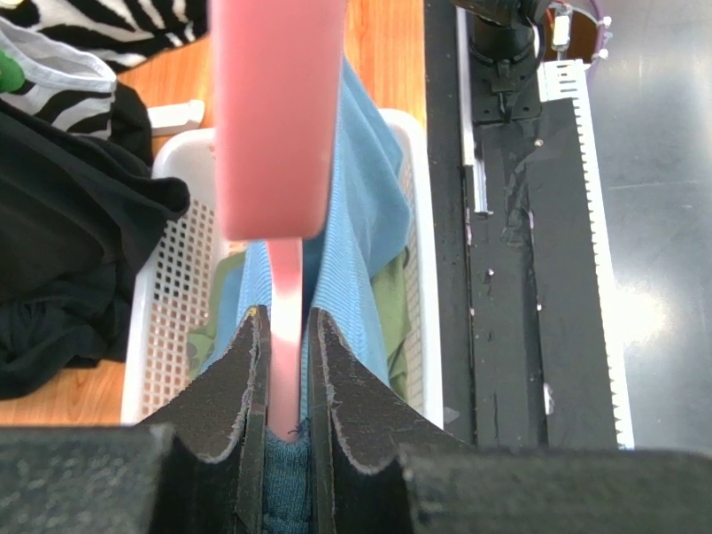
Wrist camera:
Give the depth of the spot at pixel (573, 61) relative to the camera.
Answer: Roughly 64.4cm from the viewpoint.
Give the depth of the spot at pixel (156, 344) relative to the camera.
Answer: Roughly 51.4cm from the viewpoint.
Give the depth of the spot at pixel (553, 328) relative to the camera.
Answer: Roughly 55.4cm from the viewpoint.
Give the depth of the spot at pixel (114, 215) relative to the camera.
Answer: Roughly 41.6cm from the viewpoint.
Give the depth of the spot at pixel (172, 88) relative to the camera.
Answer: Roughly 71.9cm from the viewpoint.
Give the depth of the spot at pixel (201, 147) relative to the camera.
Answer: Roughly 56.8cm from the viewpoint.
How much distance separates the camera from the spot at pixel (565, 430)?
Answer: That's 52.4cm.
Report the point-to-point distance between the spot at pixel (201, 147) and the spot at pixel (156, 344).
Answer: About 20.1cm apart.
